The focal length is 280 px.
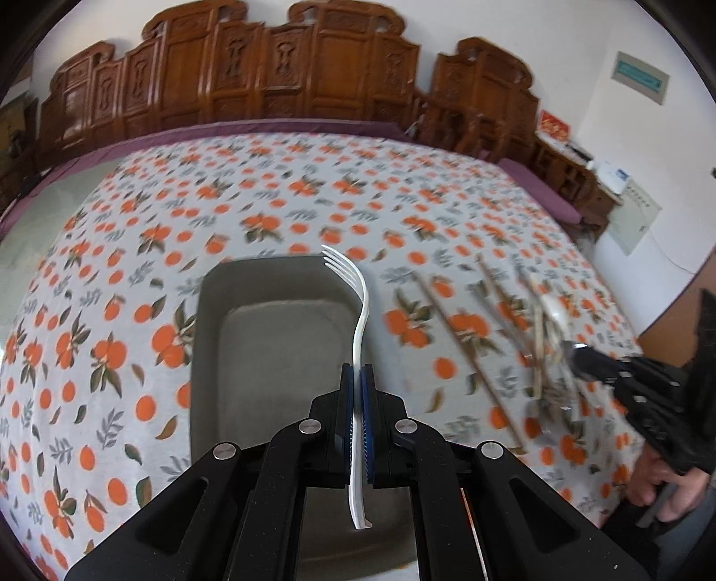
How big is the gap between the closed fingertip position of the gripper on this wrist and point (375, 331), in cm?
10.9

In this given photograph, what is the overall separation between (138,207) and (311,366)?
0.360m

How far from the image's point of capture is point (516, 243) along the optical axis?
0.390 metres

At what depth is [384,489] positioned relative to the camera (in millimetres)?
156

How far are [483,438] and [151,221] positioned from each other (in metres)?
0.446

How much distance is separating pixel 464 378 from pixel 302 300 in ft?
0.518

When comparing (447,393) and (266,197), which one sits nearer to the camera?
(447,393)

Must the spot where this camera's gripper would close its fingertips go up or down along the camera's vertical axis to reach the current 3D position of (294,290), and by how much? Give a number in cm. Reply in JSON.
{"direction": "up", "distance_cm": 4.6}

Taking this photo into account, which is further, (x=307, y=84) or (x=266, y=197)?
(x=307, y=84)

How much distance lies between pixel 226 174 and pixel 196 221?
0.135 m

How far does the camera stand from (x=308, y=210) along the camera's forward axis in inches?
13.14

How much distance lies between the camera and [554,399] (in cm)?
22.0

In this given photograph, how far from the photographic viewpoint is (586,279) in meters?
0.389

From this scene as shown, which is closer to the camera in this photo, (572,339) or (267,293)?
(267,293)

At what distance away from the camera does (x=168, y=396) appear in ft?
0.540

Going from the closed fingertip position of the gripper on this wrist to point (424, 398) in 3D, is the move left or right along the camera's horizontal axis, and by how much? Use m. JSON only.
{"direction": "right", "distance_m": 0.054}

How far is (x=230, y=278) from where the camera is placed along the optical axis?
0.195 meters

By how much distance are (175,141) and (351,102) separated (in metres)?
0.754

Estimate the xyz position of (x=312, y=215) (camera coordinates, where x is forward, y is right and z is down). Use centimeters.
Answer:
(32.8, -5.7, -11.1)

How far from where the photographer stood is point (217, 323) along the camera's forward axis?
19.9 cm

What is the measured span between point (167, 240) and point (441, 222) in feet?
1.198

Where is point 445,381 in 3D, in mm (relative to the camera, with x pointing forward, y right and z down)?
(218, 74, 66)

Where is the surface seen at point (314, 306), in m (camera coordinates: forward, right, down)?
(0.237, -0.037, 0.002)

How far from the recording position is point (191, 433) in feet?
0.364

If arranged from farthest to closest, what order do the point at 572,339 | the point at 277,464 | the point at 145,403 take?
the point at 572,339, the point at 145,403, the point at 277,464

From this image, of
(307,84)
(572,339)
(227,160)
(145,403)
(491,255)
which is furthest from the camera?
(307,84)

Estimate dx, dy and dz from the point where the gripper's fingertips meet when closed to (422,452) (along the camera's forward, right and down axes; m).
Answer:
(-0.064, 0.018, 0.006)
